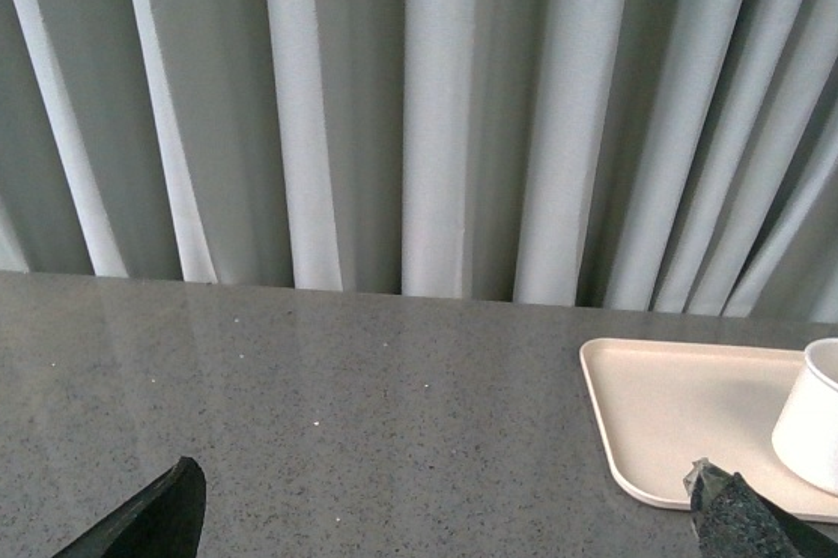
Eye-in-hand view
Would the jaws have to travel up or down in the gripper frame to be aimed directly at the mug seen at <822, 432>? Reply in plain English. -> To aim directly at the mug seen at <822, 432>, the end effector must shift, in its own frame, down.
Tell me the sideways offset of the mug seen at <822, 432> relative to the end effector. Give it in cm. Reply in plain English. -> The arm's lateral step to align the jaws with the mug seen at <822, 432> is 27.9 cm to the right.
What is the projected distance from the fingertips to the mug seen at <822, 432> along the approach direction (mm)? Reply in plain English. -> The approach depth from the fingertips to the mug seen at <822, 432> is about 237 mm.
